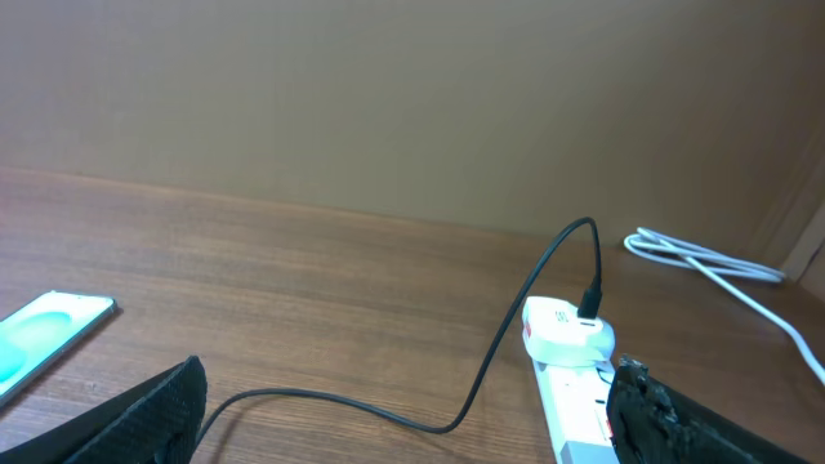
(1) Should the jaws be shifted right to match up with the white adapter at pixel (569, 342)? Yes or no?
Solution: Yes
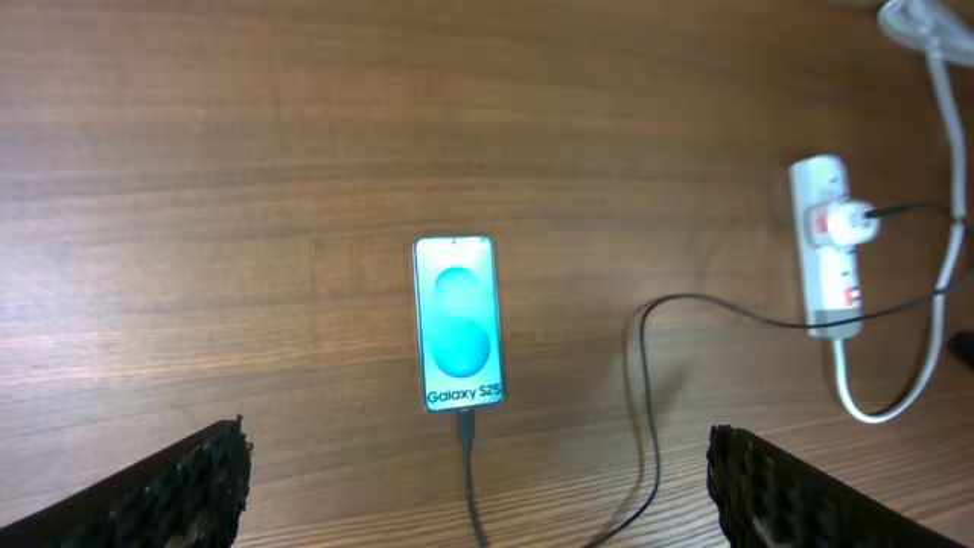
(2) Should the jaws be shifted right to match up with the phone? Yes or no?
Solution: No
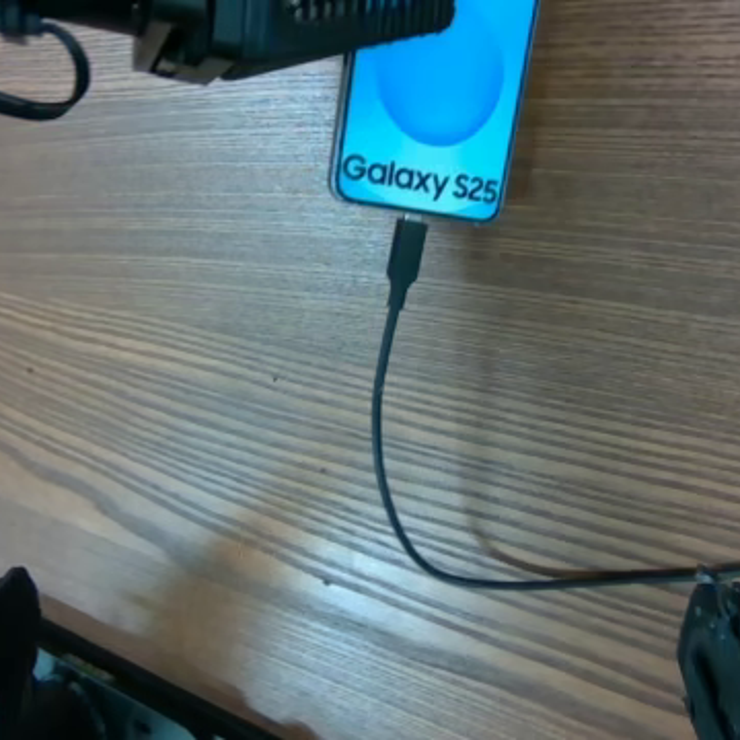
(3) Should the jaws be shifted right to match up with the phone? Yes or no?
Solution: Yes
